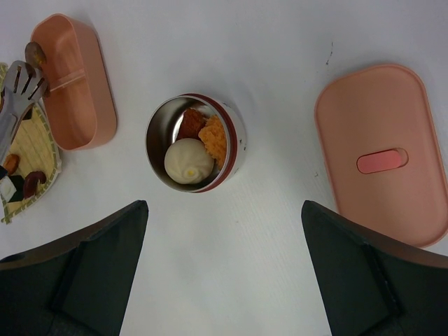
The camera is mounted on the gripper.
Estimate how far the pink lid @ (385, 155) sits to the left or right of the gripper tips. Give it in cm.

right by 16.2 cm

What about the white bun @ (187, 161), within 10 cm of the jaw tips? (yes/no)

no

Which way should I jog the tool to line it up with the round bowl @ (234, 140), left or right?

right

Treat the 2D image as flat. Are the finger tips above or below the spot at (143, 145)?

below

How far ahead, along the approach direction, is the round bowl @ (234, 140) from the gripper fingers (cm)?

about 13.8 cm

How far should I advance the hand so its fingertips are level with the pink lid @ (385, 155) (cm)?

about 10.7 cm

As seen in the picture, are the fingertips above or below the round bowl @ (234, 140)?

below

